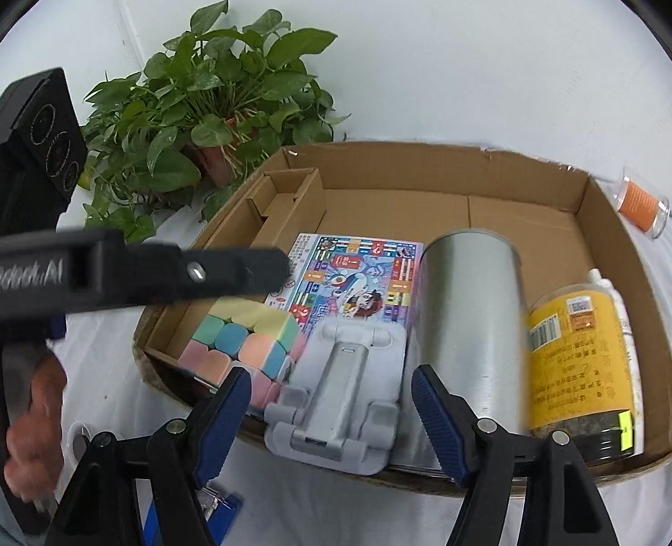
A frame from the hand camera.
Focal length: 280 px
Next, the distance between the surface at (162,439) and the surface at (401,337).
14.4 cm.

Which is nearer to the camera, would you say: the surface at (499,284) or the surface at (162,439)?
The surface at (162,439).

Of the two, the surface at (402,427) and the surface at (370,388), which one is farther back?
The surface at (370,388).

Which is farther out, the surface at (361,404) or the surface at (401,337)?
The surface at (401,337).

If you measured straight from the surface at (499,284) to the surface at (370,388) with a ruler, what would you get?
9.8 cm.

